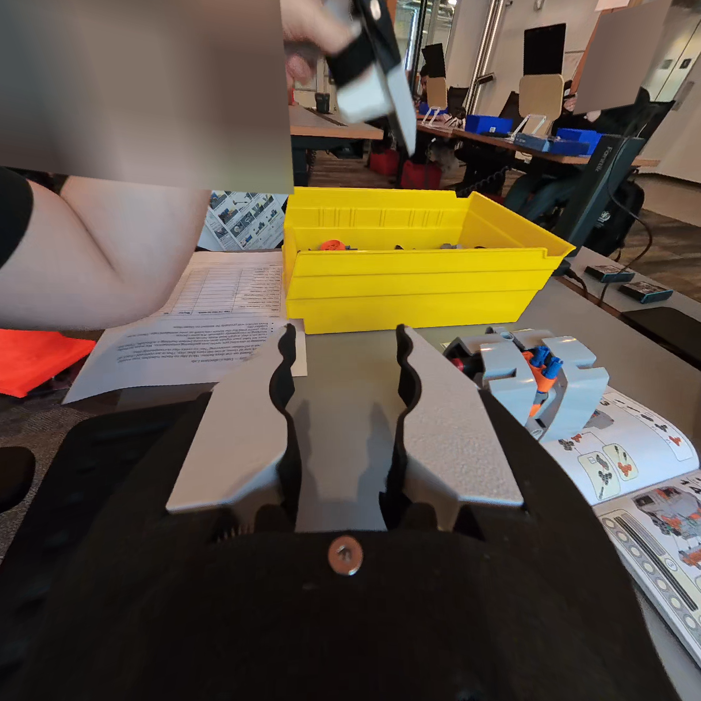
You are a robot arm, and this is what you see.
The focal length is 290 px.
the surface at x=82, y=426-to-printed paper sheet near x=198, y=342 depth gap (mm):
101
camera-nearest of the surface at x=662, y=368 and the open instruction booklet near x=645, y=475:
open instruction booklet near x=645, y=475
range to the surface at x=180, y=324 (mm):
328
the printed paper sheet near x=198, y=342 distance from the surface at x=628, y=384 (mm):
446
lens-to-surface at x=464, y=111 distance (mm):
3120
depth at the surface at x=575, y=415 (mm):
149
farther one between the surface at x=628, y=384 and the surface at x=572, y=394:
surface at x=628, y=384
